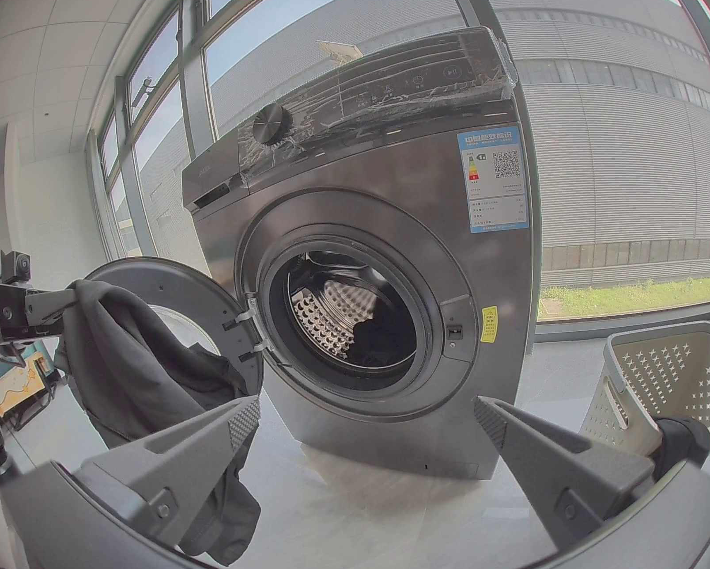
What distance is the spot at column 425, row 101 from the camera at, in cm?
18.7cm
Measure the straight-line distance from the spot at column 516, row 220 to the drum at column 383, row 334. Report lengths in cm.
41.7cm
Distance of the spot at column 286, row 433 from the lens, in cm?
65.7cm
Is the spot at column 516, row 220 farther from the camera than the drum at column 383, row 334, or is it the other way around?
the drum at column 383, row 334
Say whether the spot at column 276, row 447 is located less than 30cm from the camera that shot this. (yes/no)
no
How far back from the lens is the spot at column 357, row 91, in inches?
8.4in
